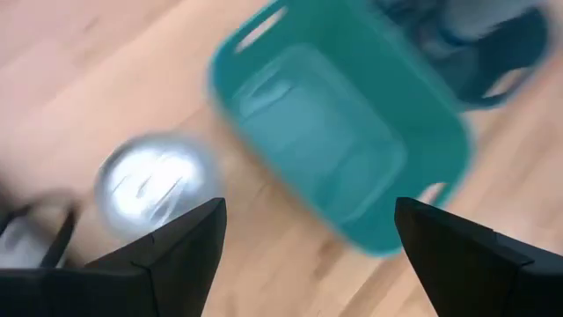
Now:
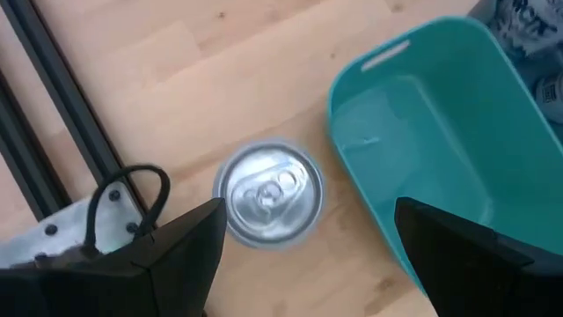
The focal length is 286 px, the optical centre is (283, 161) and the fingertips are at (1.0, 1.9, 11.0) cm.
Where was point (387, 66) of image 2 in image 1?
[270, 40]
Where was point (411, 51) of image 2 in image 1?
[287, 20]
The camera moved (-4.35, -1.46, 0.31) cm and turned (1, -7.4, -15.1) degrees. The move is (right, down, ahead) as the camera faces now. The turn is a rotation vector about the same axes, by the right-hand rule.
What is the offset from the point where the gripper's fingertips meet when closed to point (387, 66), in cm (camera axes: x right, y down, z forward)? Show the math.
In image 1: (270, 40)
Lens distortion: small
Corrected for the turn = (270, 40) rotated by (-1, 7.4, 15.1) degrees = (338, 50)
Parallax in x = 338 − 387 = -49 px
Pixels from centre = 338 − 283 = 55 px
Depth = (focal length × move right − pixels from centre × move ahead) / parallax = (286 × (-4.35) − 55 × 0.31) / (-49) = (-1244.1 − 17.05) / (-49) = -1261.15 / (-49) = 25.7 cm
Right of the camera = (x − centre x) × depth / focal length = (387 − 283) × 25.7 / 286 = 9.3 cm
Down from the camera = (y − centre y) × depth / focal length = (66 − 161) × 25.7 / 286 = -8.5 cm
Offset = (right, down, depth) − fingertips = (9.3, -8.5, 25.7) − (1.0, 1.9, 11.0) = (8.3, -10.4, 14.7) cm
Is that point where the fingertips would close? no
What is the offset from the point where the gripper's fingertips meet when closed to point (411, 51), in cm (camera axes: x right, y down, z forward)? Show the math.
In image 1: (287, 20)
Lens distortion: small
Corrected for the turn = (287, 20) rotated by (-1, 7.4, 15.1) degrees = (360, 34)
Parallax in x = 360 − 411 = -51 px
Pixels from centre = 360 − 283 = 77 px
Depth = (focal length × move right − pixels from centre × move ahead) / parallax = (286 × (-4.35) − 77 × 0.31) / (-51) = (-1244.1 − 23.87) / (-51) = -1267.97 / (-51) = 24.9 cm
Right of the camera = (x − centre x) × depth / focal length = (411 − 283) × 24.9 / 286 = 11.1 cm
Down from the camera = (y − centre y) × depth / focal length = (51 − 161) × 24.9 / 286 = -9.6 cm
Offset = (right, down, depth) − fingertips = (11.1, -9.6, 24.9) − (1.0, 1.9, 11.0) = (10.1, -11.5, 13.9) cm
Is that point where the fingertips would close? no
